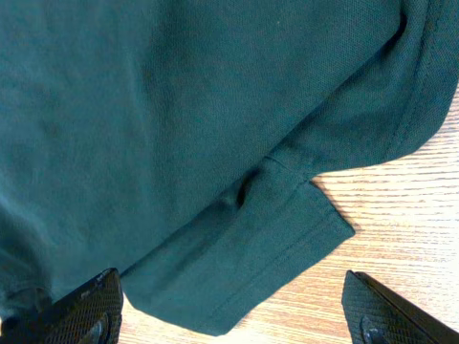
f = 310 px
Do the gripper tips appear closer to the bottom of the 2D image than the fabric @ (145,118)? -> Yes
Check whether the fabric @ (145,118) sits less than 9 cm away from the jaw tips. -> No
